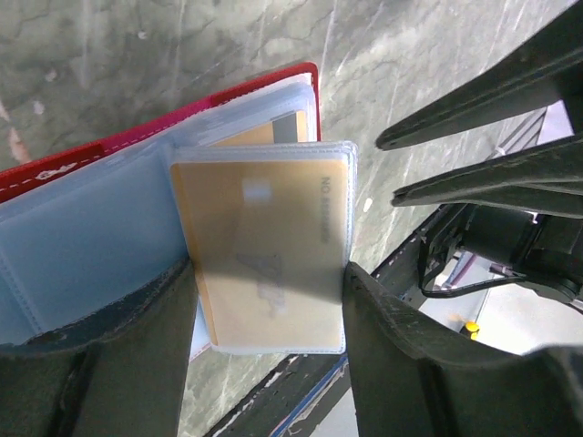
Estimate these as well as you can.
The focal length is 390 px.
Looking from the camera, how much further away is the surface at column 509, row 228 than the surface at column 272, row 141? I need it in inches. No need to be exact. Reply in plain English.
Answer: Approximately 10 inches.
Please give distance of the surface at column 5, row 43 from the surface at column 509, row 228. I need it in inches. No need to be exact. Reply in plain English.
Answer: Straight line: 17 inches.
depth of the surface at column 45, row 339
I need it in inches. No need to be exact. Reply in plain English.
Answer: 3 inches, roughly.
